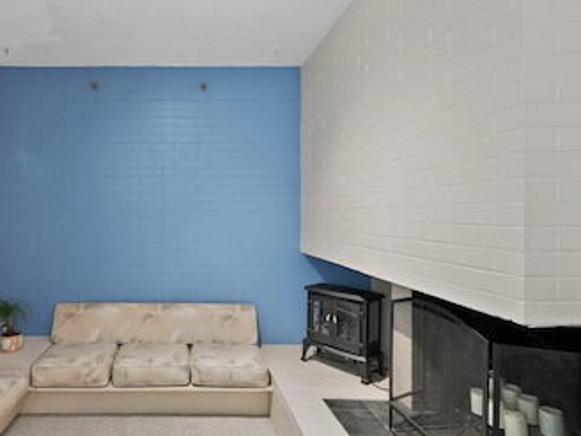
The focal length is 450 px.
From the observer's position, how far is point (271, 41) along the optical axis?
3.51 metres

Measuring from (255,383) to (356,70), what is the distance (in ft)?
7.40

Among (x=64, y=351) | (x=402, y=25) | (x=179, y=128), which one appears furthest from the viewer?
(x=179, y=128)

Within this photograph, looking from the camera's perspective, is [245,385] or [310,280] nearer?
[245,385]

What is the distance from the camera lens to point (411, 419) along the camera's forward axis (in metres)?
2.53

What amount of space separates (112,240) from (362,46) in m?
2.56

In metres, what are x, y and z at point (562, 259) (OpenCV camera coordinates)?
(0.78, 0.13, 1.58)

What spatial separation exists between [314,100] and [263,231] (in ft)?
3.97

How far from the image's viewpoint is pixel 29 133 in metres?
3.62

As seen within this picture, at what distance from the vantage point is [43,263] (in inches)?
145

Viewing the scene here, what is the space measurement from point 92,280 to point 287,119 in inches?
90.6

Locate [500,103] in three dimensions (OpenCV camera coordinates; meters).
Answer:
(0.64, -0.37, 1.65)

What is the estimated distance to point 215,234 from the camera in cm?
403

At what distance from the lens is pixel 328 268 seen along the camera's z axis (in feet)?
13.8

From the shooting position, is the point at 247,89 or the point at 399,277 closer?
the point at 399,277

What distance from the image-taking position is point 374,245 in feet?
8.56

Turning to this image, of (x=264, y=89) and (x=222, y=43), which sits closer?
(x=222, y=43)

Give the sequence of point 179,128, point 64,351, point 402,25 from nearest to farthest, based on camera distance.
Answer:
point 402,25
point 64,351
point 179,128

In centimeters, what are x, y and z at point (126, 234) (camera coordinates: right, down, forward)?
(-150, 16, 385)

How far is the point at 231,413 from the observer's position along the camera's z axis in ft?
11.0

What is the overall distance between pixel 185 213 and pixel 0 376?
197cm

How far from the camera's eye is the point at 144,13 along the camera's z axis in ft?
9.23

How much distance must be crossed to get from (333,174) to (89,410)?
8.19 ft
